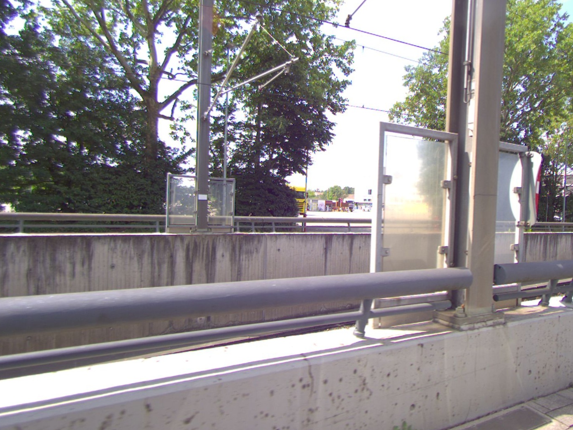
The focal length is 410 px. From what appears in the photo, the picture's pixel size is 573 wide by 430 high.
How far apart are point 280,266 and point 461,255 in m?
8.07

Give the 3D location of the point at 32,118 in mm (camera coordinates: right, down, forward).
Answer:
(-9924, -3625, 17064)

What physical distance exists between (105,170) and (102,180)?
0.46m

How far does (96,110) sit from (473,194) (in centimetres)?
2240

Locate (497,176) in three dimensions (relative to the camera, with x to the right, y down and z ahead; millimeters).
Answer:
(1698, -302, 3110)

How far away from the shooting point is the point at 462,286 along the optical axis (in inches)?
101

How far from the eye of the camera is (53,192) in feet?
58.3

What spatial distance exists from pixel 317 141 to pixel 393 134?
17277 mm

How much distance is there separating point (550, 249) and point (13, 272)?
17993 millimetres

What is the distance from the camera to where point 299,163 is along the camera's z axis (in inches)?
878

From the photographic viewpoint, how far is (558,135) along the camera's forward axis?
43702 millimetres

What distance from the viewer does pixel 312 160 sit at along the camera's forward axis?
22.6 metres

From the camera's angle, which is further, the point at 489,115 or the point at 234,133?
the point at 234,133

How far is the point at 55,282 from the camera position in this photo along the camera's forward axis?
336 inches

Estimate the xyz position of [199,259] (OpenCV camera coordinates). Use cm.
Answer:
(-201, 99, 972)

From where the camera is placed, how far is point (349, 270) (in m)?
11.6

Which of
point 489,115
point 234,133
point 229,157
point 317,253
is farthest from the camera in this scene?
point 229,157

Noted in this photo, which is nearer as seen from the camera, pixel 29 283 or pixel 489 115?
pixel 489 115

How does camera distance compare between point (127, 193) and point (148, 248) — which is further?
point (127, 193)

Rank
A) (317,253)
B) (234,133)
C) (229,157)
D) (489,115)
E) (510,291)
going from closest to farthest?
(489,115)
(510,291)
(317,253)
(234,133)
(229,157)

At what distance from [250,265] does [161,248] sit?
2.15 metres

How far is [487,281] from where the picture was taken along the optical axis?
2.74m

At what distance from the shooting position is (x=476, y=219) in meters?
2.65
